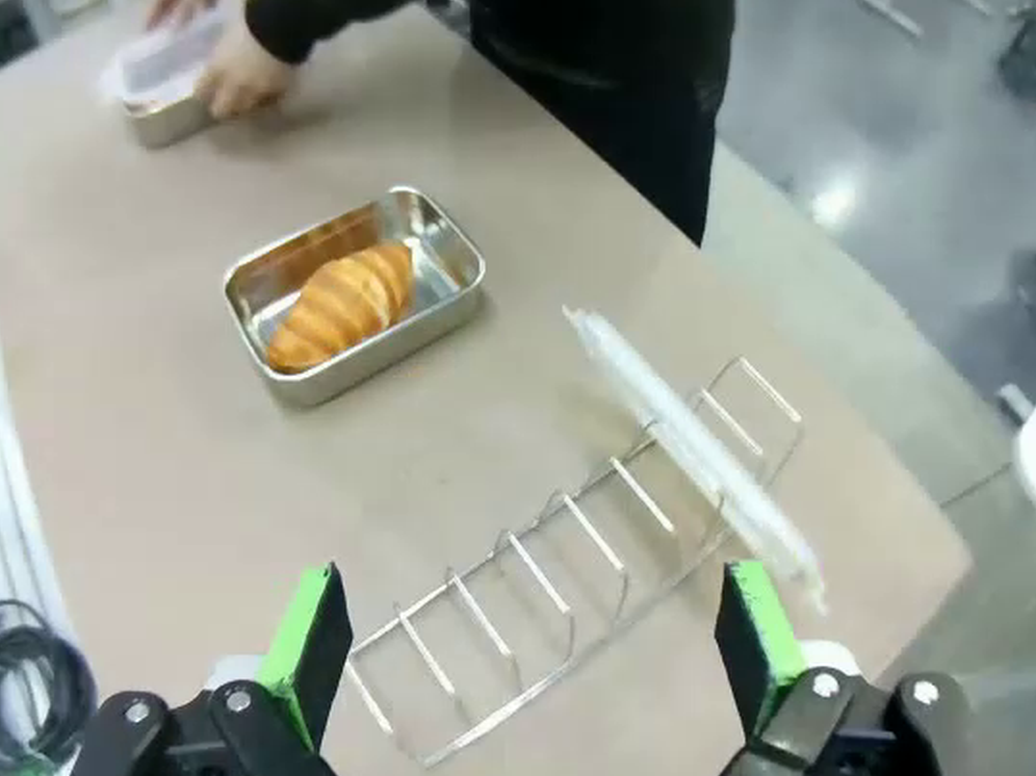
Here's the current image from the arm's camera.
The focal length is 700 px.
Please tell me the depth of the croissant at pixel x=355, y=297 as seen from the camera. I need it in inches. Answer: approx. 20.3 inches
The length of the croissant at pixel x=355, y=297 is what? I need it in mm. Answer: approx. 126 millimetres
